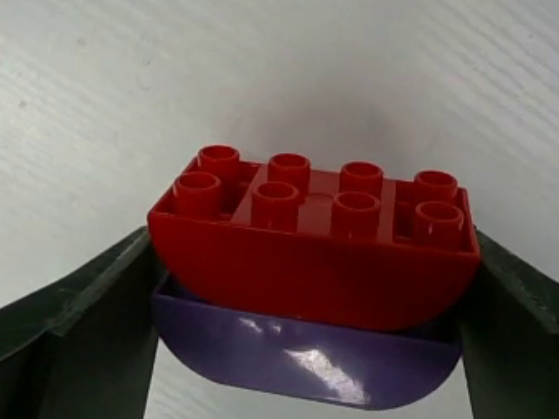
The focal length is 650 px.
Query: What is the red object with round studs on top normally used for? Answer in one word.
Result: Building
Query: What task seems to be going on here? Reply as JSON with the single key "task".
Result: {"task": "gripping or holding plastic bricks"}
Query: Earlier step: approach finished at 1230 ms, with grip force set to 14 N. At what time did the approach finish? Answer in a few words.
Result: At 1230 ms
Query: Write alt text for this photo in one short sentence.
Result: A red studded toy brick and a purple curved piece sit between dark gripper fingers over a pale surface.
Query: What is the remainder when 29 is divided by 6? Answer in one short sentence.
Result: The remainder is 5.
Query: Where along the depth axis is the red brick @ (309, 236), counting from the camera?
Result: 11.1 cm
